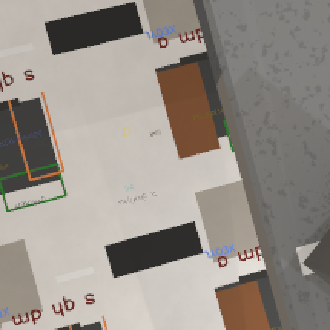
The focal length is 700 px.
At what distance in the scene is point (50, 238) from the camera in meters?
1.111

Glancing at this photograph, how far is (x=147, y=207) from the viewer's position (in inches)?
43.80

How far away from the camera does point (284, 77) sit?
0.209m

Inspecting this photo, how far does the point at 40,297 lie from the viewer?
1.107 m

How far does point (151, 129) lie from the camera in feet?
3.672

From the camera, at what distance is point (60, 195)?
1.115 metres
